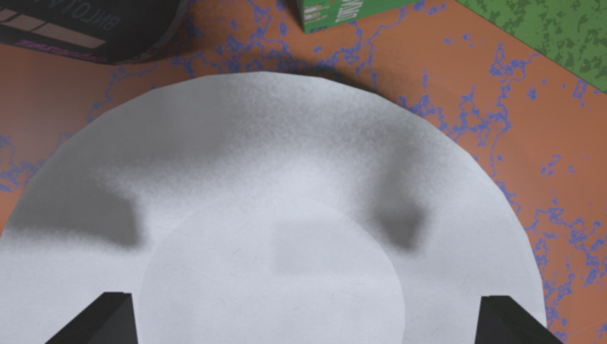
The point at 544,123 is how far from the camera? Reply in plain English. The camera sees the point at 544,123 at a depth of 11.2 centimetres.
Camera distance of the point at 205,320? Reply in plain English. The point at 205,320 has a depth from the camera of 12.5 centimetres.
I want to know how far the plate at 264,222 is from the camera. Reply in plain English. The plate at 264,222 has a depth from the camera of 11.7 centimetres.
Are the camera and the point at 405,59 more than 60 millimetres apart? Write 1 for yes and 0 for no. 1
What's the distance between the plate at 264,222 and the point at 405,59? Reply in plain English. The segment joining the plate at 264,222 and the point at 405,59 has a length of 7.4 centimetres.
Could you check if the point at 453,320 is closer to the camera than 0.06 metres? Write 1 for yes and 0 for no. 0
